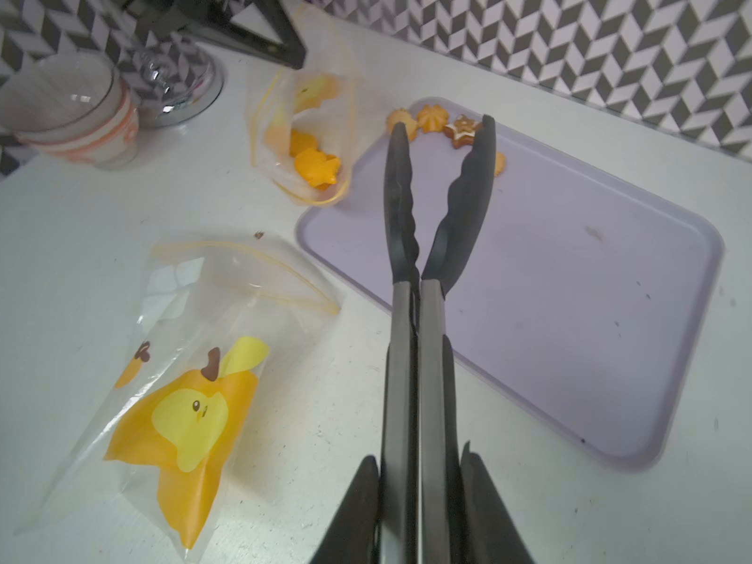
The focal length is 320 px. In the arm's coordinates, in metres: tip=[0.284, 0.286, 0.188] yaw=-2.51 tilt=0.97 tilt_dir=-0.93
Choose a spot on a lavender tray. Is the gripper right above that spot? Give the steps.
Lavender tray: at (588, 318)
Going straight down, the gripper lands at: (391, 469)
Gap right in the picture ≈ 0.185 m
Gap up in the picture ≈ 0.122 m
Picture right, in the arm's axes = (cos(yaw), sin(yaw)) = (cos(-2.51), sin(-2.51)) = (-0.807, -0.590)
Picture up, in the arm's axes = (-sin(yaw), cos(yaw)) = (0.590, -0.807)
Move = gap right × picture right + gap up × picture up = 0.185 × (-0.807, -0.590) + 0.122 × (0.590, -0.807) = (-0.077, -0.208) m
Goal = tip + move = (0.284, 0.286) + (-0.077, -0.208) = (0.207, 0.078) m
Length of the move = √((-0.077)² + (-0.208)²) = 0.222 m
Lined up (within 0.02 m)? 0.222 ≥ 0.02, so no
